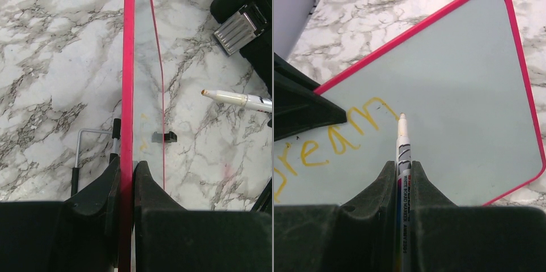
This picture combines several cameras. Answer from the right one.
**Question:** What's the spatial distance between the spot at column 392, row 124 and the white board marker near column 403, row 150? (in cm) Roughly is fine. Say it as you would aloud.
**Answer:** Nine centimetres.

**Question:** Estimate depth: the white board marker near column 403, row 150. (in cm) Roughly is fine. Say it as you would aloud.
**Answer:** Fifteen centimetres.

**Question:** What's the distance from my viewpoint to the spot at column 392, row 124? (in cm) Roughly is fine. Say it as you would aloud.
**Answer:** Twenty-three centimetres.

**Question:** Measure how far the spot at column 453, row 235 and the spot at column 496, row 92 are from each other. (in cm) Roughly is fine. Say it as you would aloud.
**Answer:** Twenty-four centimetres.

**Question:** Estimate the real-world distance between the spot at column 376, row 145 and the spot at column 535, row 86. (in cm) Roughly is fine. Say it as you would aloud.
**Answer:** Thirty-two centimetres.

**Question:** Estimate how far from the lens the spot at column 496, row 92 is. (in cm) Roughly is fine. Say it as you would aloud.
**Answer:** Twenty-four centimetres.

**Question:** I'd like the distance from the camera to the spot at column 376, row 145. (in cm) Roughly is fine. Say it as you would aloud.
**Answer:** Twenty-four centimetres.

